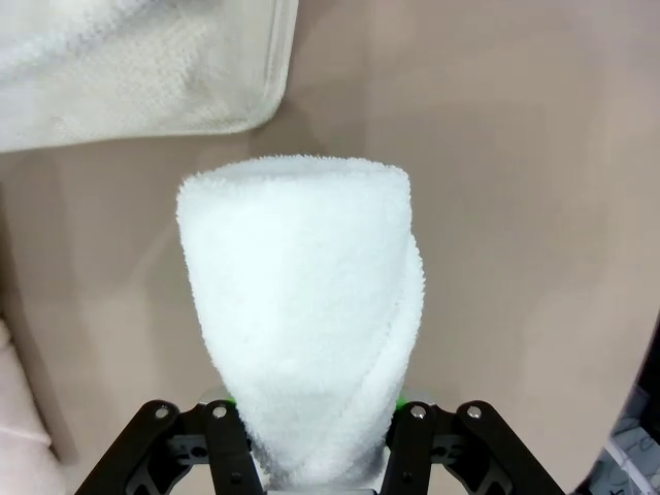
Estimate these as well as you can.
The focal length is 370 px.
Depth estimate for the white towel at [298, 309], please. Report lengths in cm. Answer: approximately 8.6 centimetres
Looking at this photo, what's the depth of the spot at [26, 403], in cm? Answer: approximately 17.5 centimetres
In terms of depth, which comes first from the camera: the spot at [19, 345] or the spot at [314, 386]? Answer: the spot at [314, 386]
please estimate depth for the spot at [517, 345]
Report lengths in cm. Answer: approximately 20.9 centimetres
